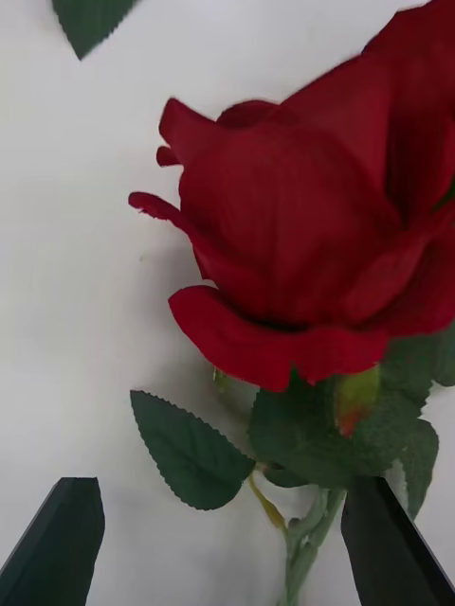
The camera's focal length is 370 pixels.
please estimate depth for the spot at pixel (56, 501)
98 millimetres
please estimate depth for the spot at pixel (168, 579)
142 millimetres
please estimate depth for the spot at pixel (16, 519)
135 millimetres
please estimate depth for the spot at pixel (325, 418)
106 millimetres
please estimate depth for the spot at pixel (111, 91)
142 millimetres
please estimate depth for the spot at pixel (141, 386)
142 millimetres
